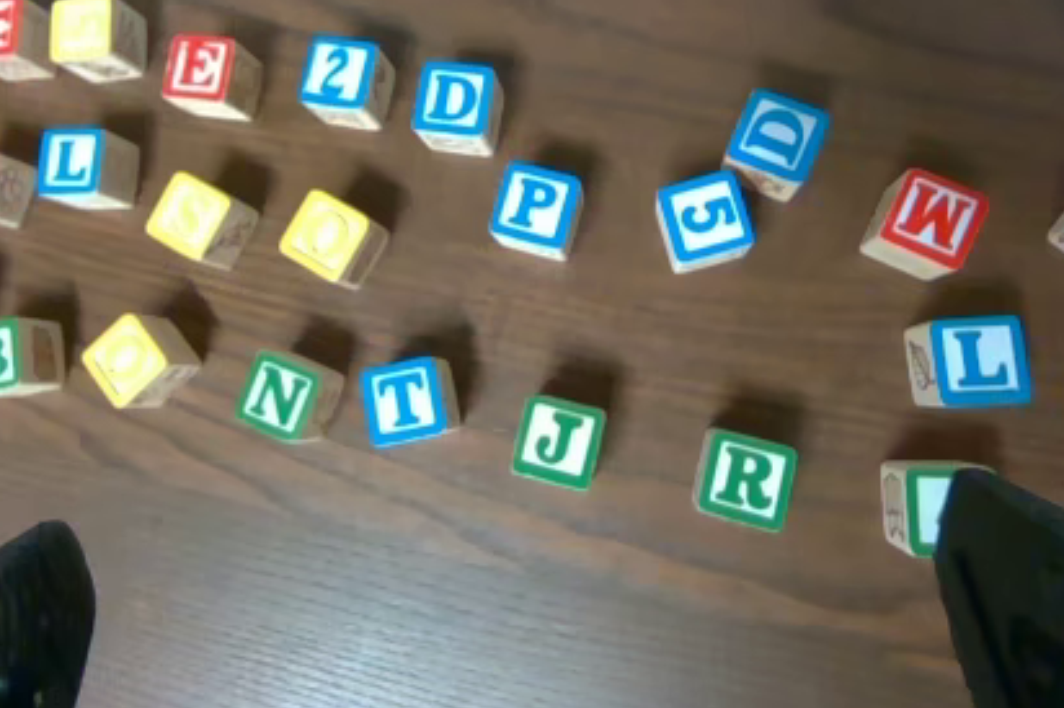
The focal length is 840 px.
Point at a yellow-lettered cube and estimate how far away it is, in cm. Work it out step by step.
Pixel: (334, 239)
Edge pixels: (294, 216), (374, 264)
Size in pixels = √((374 - 294)² + (264 - 216)²) = 93 px
Actual size ≈ 3.8 cm
Distance from the camera = focal length × actual size / size in pixels = 840 × 3.8 / 93 = 34.3 cm
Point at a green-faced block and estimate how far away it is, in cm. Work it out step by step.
Pixel: (559, 435)
Edge pixels: (548, 483), (568, 402)
Size in pixels = √((568 - 548)² + (483 - 402)²) = 83 px
Actual size ≈ 3.0 cm
Distance from the camera = focal length × actual size / size in pixels = 840 × 3.0 / 83 = 30.4 cm
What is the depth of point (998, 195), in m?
0.327
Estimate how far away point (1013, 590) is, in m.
0.081
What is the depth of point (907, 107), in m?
0.339
